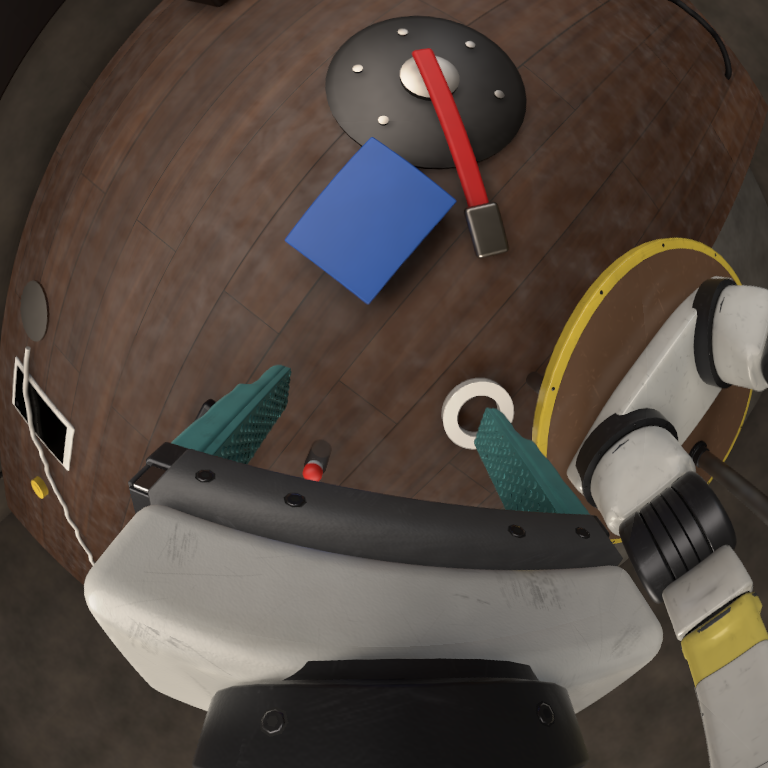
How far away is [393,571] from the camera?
0.05m

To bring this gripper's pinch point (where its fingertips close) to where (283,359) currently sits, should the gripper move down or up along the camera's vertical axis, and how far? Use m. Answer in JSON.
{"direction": "up", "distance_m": 0.052}

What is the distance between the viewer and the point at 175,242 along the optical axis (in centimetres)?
45.2

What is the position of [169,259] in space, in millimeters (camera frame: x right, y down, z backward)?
(-365, -212, -461)

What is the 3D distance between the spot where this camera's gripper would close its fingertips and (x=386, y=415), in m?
0.36

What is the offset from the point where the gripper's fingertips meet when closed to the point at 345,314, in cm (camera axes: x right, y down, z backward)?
(-5.9, -11.8, -30.9)

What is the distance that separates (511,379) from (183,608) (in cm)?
54.6

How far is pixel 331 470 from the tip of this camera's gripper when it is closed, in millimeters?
431

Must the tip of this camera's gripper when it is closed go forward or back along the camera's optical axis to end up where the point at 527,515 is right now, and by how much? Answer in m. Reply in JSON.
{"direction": "back", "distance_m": 0.110}

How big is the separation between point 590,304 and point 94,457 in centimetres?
105.1

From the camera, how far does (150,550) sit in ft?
0.13

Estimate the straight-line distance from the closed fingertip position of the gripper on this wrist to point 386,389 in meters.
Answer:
0.35

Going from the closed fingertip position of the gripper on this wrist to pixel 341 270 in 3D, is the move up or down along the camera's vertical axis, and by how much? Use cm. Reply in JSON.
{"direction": "up", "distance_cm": 16.0}

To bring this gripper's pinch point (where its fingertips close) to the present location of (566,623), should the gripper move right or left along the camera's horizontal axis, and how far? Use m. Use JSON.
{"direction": "right", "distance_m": 0.031}

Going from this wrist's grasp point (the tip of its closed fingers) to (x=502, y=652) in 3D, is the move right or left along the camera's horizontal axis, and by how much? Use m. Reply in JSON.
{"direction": "right", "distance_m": 0.017}

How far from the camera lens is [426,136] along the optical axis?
392 mm

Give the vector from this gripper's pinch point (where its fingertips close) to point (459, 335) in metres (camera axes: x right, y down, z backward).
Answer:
(0.115, -0.088, -0.317)

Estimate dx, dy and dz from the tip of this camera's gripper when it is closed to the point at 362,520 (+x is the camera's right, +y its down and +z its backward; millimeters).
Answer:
(-6, 15, 121)

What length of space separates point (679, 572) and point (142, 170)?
95.5cm

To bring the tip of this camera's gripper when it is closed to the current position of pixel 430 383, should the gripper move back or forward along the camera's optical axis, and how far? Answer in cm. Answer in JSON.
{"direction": "forward", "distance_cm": 34.2}
